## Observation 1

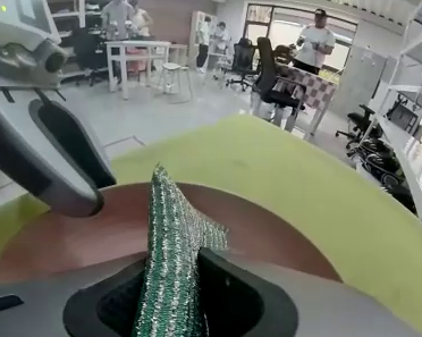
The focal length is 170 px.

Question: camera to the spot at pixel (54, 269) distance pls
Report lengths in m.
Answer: Around 0.086 meters

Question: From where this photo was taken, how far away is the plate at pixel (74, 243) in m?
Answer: Around 0.101 meters

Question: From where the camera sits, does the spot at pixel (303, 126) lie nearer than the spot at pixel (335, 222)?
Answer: No

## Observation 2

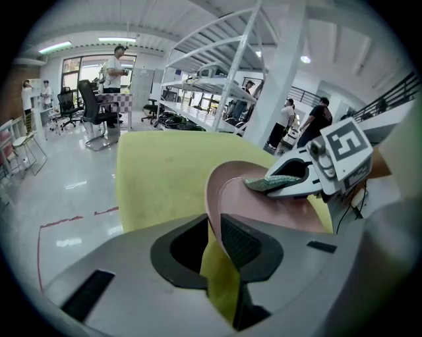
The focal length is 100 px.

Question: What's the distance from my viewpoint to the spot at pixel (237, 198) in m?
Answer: Around 0.163 meters

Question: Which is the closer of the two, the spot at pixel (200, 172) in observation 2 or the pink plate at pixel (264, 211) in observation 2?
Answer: The pink plate at pixel (264, 211) in observation 2

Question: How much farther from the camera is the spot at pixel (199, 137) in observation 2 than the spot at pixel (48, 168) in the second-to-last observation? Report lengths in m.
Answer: 0.335 meters

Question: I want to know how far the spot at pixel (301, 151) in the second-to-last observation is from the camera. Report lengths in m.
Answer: Around 0.319 meters

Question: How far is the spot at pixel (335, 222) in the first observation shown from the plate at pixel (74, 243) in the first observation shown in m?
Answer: Around 0.282 meters

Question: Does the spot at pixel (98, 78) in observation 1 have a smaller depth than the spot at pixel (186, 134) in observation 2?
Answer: No

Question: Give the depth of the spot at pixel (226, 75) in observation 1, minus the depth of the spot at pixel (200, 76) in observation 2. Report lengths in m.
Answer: 3.426 meters

